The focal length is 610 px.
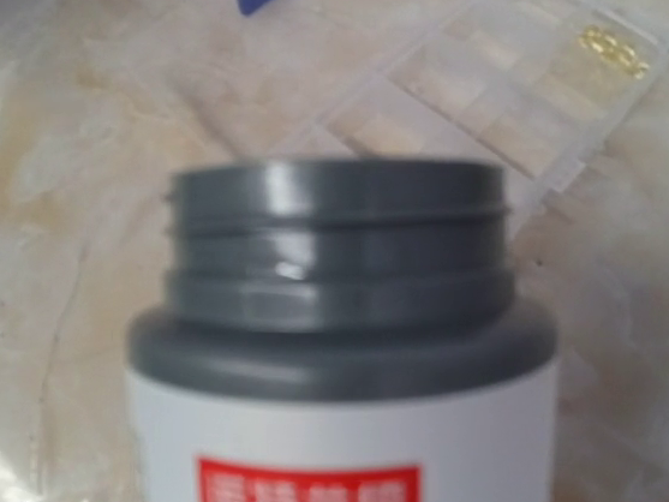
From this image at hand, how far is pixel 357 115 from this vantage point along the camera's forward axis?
0.651 feet

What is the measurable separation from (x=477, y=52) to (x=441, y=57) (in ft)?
0.042

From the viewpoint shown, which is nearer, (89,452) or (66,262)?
(89,452)

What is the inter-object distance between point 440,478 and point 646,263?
13.8 centimetres

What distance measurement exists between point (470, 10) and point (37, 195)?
170 mm

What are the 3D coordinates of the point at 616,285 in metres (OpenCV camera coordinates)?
(0.078, 0.010, 0.161)

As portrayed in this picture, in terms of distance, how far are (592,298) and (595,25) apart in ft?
0.345

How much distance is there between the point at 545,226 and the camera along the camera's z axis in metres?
0.172

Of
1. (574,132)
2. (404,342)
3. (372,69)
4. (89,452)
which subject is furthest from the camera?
(372,69)

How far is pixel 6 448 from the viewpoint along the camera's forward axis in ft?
0.541

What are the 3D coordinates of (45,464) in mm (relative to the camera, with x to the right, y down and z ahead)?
(-83, 61, 162)

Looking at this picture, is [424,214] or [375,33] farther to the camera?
[375,33]

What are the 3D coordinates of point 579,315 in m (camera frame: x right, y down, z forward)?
(0.066, 0.017, 0.159)

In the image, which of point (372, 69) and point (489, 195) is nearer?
point (489, 195)

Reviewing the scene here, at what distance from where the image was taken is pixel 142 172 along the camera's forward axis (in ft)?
0.660

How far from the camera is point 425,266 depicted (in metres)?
0.062

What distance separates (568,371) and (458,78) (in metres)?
0.103

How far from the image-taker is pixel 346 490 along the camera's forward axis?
5.0 cm

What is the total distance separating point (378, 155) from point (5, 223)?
5.21 inches

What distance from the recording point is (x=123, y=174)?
0.202 m

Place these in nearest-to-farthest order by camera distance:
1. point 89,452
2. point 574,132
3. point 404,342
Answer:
point 404,342, point 89,452, point 574,132

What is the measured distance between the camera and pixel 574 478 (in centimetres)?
14.1

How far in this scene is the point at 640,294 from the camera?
0.159 m
